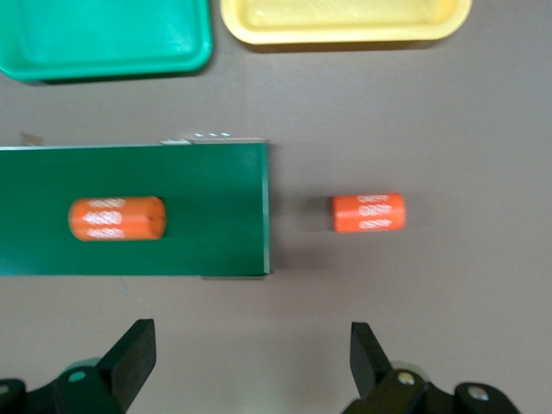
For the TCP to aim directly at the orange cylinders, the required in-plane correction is 0.12 m to the right and 0.03 m up.
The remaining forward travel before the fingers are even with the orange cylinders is 0.22 m.
